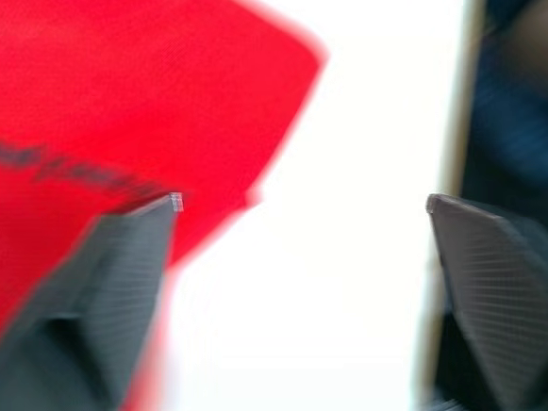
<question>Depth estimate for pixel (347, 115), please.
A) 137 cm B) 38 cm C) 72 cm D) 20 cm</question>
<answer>D) 20 cm</answer>
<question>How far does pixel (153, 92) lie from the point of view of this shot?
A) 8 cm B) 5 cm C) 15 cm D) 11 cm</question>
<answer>C) 15 cm</answer>
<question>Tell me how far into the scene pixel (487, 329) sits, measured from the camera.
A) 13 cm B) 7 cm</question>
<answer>B) 7 cm</answer>
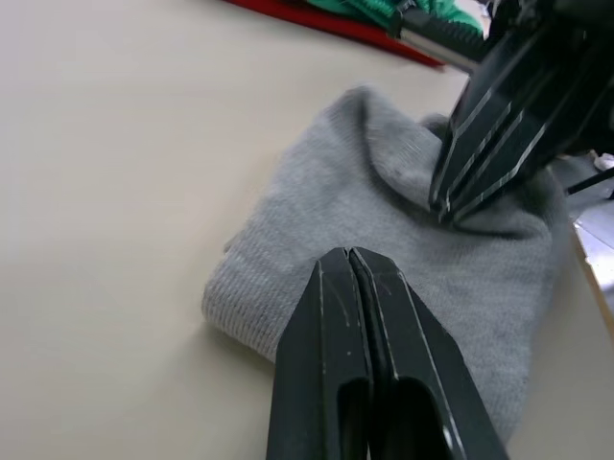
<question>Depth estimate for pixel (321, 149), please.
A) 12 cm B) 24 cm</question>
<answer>A) 12 cm</answer>
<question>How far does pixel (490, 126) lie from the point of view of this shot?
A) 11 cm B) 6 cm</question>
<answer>A) 11 cm</answer>
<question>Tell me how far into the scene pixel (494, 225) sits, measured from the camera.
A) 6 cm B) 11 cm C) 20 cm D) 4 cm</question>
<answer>B) 11 cm</answer>
